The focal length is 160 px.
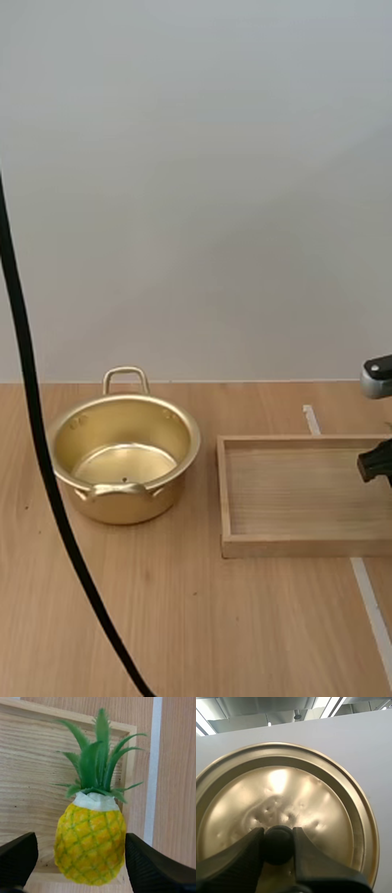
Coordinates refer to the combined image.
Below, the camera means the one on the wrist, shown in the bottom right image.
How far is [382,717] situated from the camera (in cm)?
47.6

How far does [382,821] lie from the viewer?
43.2 cm

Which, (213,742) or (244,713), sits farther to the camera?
(244,713)

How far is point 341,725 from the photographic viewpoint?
45.9 cm

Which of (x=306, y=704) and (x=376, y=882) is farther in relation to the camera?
(x=306, y=704)

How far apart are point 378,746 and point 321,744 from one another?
0.171 m

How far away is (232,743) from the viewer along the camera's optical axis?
1.375 feet

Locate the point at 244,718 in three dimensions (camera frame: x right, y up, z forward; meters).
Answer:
(-0.527, 0.812, 1.664)

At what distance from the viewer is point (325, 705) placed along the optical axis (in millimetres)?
1399

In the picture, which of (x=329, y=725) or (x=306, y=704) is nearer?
(x=329, y=725)

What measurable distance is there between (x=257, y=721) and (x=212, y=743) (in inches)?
56.37

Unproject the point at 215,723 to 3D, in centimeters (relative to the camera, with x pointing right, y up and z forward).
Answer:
(-79.3, 72.4, 159.3)

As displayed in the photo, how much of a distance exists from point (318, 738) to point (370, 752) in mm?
157

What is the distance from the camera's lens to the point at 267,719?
5.557ft

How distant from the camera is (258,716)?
1681 mm

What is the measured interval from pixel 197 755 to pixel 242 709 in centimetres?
107.6

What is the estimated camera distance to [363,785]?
43.5 cm

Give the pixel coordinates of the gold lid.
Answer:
(285, 787)
